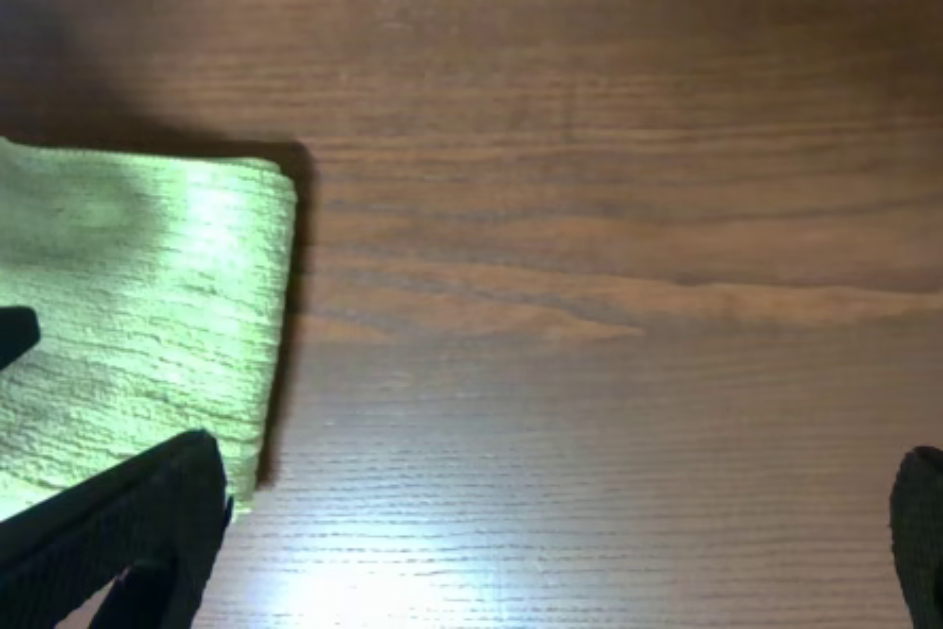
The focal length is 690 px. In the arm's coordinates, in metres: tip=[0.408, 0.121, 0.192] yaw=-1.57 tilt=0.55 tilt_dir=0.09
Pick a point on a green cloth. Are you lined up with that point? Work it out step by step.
Green cloth: pixel (128, 243)
Going straight down, the gripper lands at: (583, 383)
Gap right in the image: about -0.190 m
Gap up in the image: about 0.058 m
Image right, in the arm's axes = (cos(yaw), sin(yaw)) = (cos(-1.57), sin(-1.57)) = (0.001, -1.000)
Image up, in the arm's axes = (-sin(yaw), cos(yaw)) = (1.000, 0.001)
Move = gap right * image right + gap up * image up = -0.190 * (0.001, -1.000) + 0.058 * (1.000, 0.001) = (0.058, 0.190) m
Goal = tip + move = (0.408, 0.121) + (0.058, 0.190) = (0.466, 0.311) m
Length of the move = sqrt(0.058^2 + 0.190^2) = 0.199 m
Lined up (within 0.02 m)? 0.199 >= 0.02, so no
